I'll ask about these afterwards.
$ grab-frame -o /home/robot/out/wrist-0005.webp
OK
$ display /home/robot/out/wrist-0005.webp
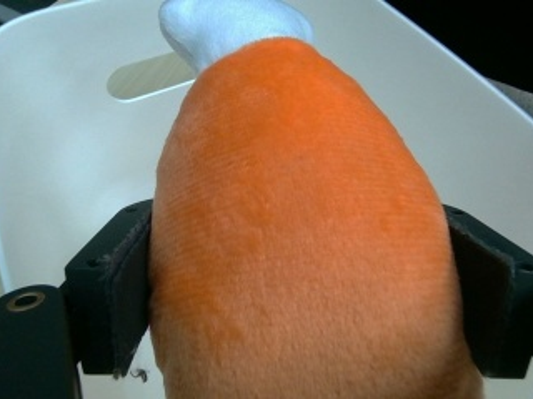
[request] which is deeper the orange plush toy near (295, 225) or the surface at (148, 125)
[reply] surface at (148, 125)
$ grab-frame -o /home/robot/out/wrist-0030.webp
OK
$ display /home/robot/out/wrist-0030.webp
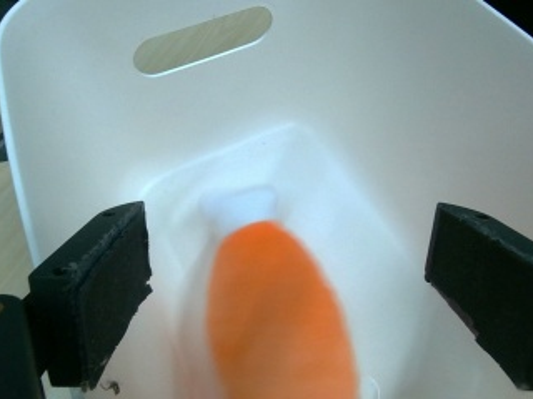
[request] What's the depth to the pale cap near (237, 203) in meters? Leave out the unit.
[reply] 0.26
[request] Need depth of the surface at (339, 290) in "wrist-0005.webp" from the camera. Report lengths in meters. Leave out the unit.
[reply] 0.06
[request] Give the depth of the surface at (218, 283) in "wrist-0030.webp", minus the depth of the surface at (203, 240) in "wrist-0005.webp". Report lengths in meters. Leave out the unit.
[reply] 0.16
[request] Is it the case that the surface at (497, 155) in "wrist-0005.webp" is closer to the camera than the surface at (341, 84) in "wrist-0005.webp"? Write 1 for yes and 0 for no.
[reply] 0
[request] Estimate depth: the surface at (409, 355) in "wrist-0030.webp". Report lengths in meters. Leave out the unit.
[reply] 0.23
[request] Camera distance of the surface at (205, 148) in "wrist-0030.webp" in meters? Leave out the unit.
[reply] 0.27
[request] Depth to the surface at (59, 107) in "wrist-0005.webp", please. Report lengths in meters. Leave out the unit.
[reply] 0.18
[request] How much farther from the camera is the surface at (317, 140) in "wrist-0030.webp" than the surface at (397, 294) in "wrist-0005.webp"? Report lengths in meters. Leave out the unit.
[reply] 0.23
